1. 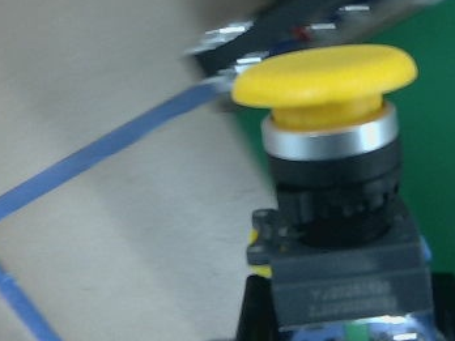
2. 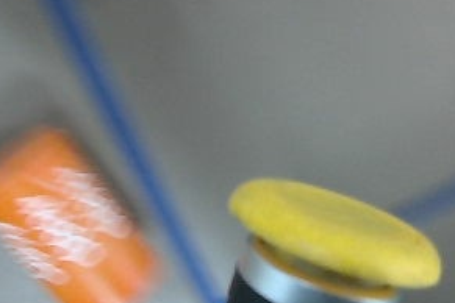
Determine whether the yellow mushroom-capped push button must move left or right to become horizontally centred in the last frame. Left.
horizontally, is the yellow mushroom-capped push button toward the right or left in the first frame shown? Right.
